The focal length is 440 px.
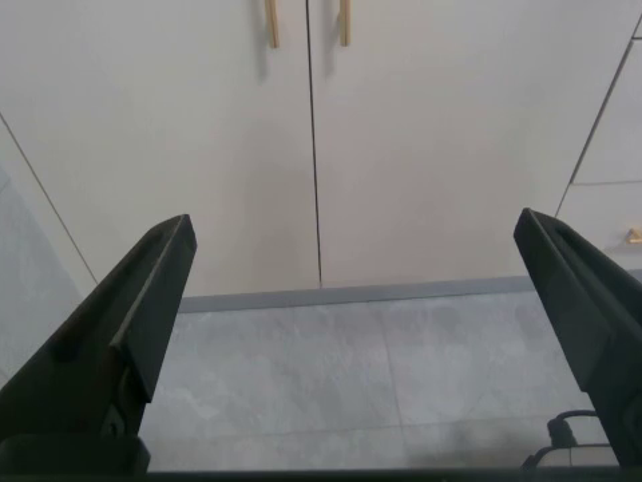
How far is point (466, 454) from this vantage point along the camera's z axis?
739 mm

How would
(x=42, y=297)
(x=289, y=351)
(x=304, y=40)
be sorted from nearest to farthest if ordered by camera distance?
1. (x=304, y=40)
2. (x=42, y=297)
3. (x=289, y=351)

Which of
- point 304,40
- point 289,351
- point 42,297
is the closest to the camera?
point 304,40

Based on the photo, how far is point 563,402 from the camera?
793 mm

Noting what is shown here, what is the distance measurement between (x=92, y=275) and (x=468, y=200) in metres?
0.661

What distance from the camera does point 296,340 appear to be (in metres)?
0.903

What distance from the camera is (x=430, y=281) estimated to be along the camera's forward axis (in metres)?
0.862

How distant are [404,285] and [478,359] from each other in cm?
20.8

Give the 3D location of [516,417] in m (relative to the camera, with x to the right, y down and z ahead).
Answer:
(0.354, 0.318, 0.779)

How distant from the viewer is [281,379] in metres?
0.839

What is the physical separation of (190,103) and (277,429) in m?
0.558

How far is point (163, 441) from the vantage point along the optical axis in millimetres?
755

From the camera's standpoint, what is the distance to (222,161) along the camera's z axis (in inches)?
25.11

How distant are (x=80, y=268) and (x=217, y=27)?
0.484m

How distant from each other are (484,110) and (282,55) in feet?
0.947

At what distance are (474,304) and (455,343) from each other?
10.9cm

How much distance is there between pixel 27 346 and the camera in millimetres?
633

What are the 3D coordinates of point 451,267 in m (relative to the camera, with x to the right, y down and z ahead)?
(0.248, 0.049, 0.831)

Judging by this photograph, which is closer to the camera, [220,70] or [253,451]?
[220,70]

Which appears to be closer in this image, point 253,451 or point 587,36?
point 587,36

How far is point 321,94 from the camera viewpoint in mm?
578

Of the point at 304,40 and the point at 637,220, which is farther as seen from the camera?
the point at 637,220

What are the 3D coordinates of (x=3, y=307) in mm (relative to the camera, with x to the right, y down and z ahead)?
(-429, 89, 588)
